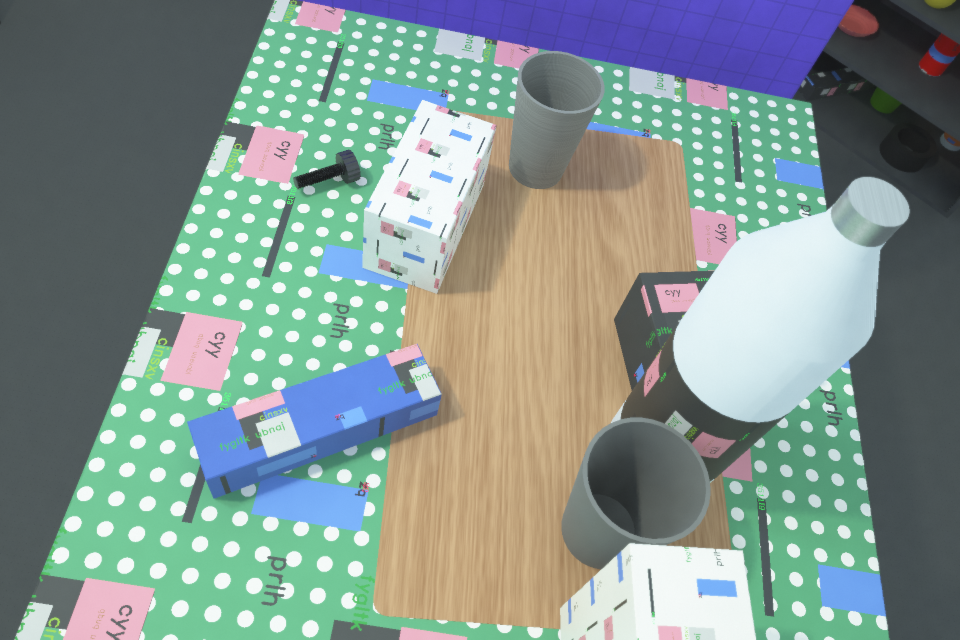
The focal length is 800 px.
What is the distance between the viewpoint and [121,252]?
1.433m

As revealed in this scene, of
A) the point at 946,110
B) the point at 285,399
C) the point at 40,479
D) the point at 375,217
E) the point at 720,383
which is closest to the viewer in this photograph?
the point at 720,383

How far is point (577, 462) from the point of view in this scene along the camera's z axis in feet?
2.046

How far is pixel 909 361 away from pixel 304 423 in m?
1.383

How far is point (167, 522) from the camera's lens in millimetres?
557

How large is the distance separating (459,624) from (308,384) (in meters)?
0.199

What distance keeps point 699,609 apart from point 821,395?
0.342 meters

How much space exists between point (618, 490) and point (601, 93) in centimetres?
33.3

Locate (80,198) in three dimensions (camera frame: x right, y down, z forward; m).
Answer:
(-0.740, -0.225, 1.480)

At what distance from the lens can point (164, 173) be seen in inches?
60.52

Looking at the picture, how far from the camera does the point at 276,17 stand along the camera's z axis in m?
0.836

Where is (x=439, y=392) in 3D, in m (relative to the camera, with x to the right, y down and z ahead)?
(-0.030, 0.054, 0.594)

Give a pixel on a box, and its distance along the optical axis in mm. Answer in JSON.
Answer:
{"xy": [313, 419], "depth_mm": 569}

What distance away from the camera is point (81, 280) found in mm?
1393

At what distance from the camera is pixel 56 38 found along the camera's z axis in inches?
66.07

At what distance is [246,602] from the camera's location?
537mm

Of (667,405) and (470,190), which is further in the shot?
(470,190)

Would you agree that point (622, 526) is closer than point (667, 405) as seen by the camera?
No
